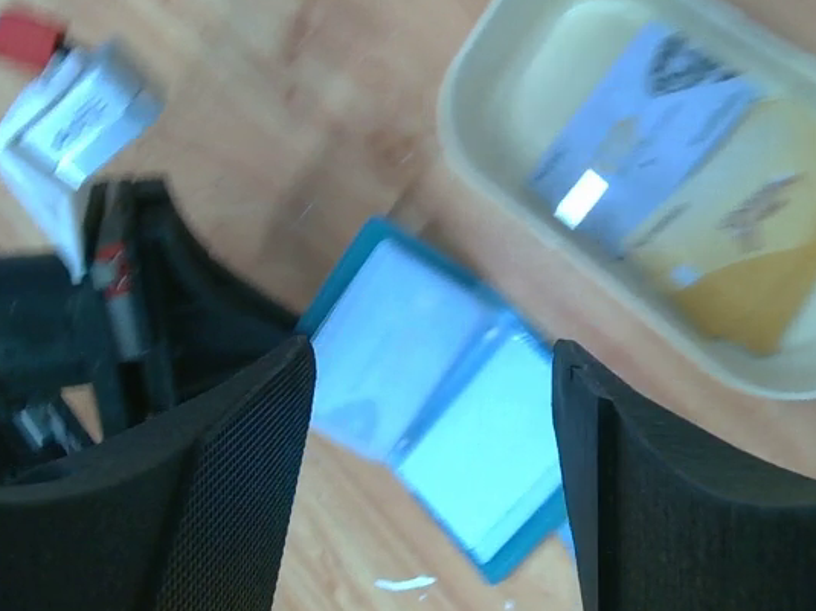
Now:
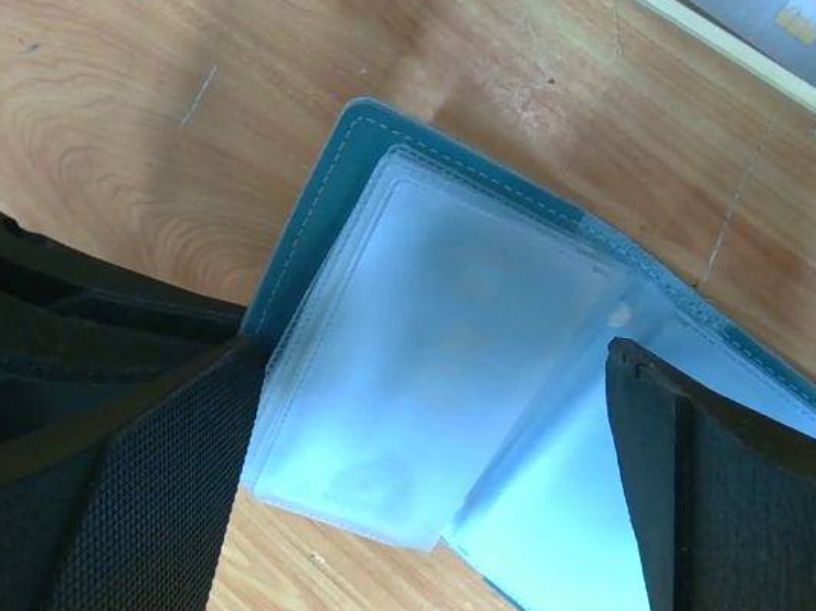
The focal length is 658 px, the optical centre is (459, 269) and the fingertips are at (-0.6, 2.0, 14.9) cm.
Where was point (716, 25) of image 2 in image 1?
[533, 214]
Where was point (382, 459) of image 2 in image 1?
[362, 401]
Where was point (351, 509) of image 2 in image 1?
[343, 432]
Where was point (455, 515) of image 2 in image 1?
[397, 442]
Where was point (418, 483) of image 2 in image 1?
[381, 419]
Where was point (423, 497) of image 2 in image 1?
[382, 428]
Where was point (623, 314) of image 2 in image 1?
[494, 332]
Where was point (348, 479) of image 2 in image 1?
[342, 412]
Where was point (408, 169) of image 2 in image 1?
[392, 249]
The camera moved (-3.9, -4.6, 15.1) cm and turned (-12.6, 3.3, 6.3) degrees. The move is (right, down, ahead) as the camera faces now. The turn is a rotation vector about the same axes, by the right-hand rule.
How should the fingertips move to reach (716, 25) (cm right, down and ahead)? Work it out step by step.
Match in image 1: (533, 214)
Lens distortion: small
Without the rotation = (533, 214) rotated by (12.6, -3.3, -6.3) degrees = (482, 58)
Disparity in x = 482 - 716 = -234 px
Pixels from centre = 482 - 459 = 23 px
Depth = (focal length * move right - pixels from centre * move ahead) / disparity = (658 * (-3.9) - 23 * 15.1) / (-234) = (-2566.2 - 347.3) / (-234) = -2913.5 / (-234) = 12.5 cm
Right of the camera = (x - centre x) * depth / focal length = (716 - 459) * 12.5 / 658 = 4.9 cm
Down from the camera = (y - centre y) * depth / focal length = (25 - 269) * 12.5 / 658 = -4.6 cm
From the fingertips = (right, down, depth) - fingertips = (4.9, -4.6, 12.5) - (-0.6, 2.0, 14.9) = (5.5, -6.6, -2.4) cm
Would closing now pinch that exact spot? no
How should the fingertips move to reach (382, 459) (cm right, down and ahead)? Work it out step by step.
Match in image 1: (362, 401)
Lens distortion: small
Without the rotation = (362, 401) rotated by (12.6, -3.3, -6.3) degrees = (332, 267)
Disparity in y = 267 - 459 = -192 px
Pixels from centre = 267 - 269 = -2 px
Depth = (focal length * move down - pixels from centre * move ahead) / disparity = (658 * (-4.6) - (-2) * 15.1) / (-192) = (-3026.8 - (-30.2)) / (-192) = -2996.6 / (-192) = 15.6 cm
Right of the camera = (x - centre x) * depth / focal length = (382 - 459) * 15.6 / 658 = -1.8 cm
Down from the camera = (y - centre y) * depth / focal length = (459 - 269) * 15.6 / 658 = 4.5 cm
From the fingertips = (right, down, depth) - fingertips = (-1.8, 4.5, 15.6) - (-0.6, 2.0, 14.9) = (-1.2, 2.5, 0.7) cm
Would closing now pinch that exact spot? no
